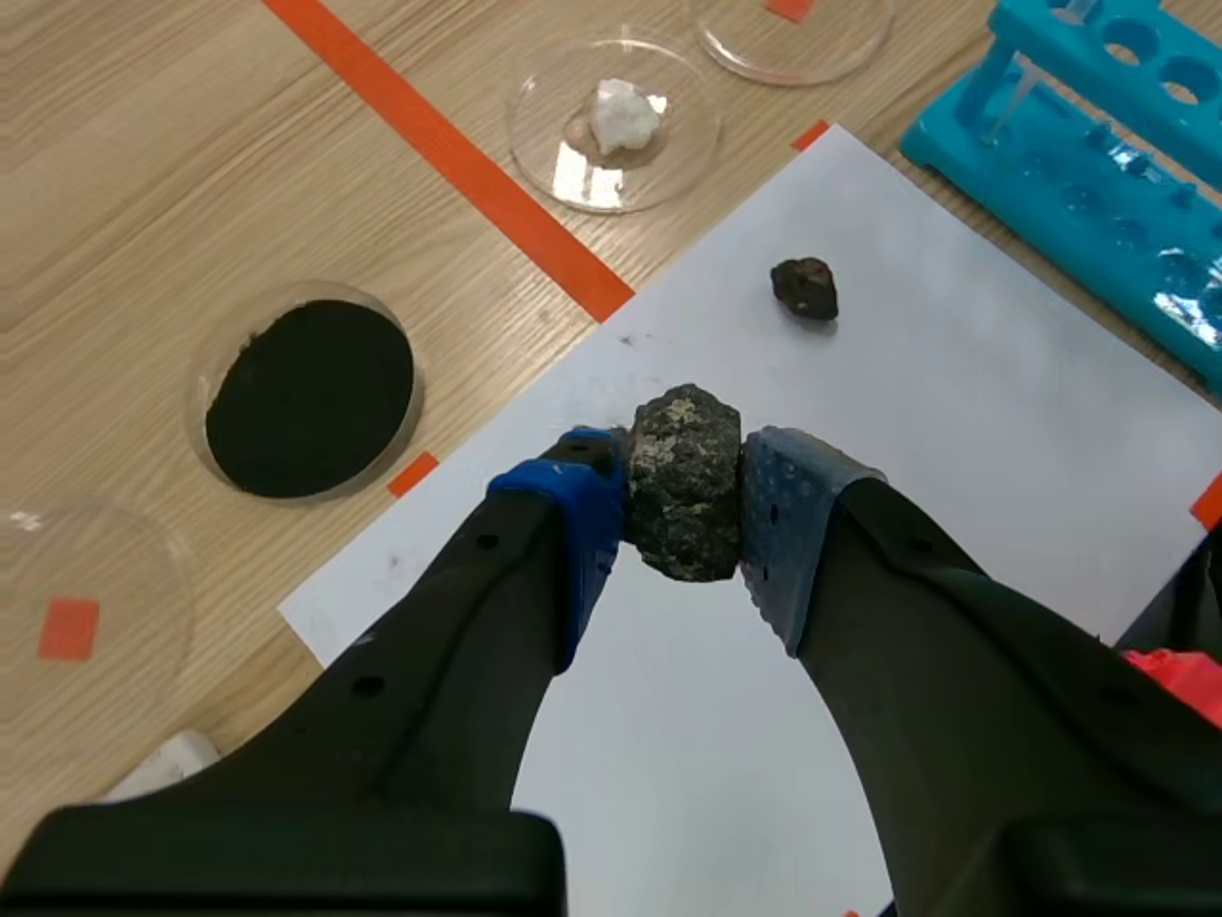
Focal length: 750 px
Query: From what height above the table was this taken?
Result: 266 millimeters
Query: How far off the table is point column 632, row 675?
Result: 0 millimeters
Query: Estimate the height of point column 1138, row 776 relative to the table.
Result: 197 millimeters
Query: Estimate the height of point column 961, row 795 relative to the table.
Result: 173 millimeters
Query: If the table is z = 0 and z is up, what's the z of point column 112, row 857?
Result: 214 millimeters
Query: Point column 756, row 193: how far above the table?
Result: 0 millimeters
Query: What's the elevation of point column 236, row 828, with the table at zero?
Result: 211 millimeters
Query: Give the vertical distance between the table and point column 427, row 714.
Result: 188 millimeters
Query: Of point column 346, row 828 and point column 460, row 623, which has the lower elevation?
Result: Point column 460, row 623
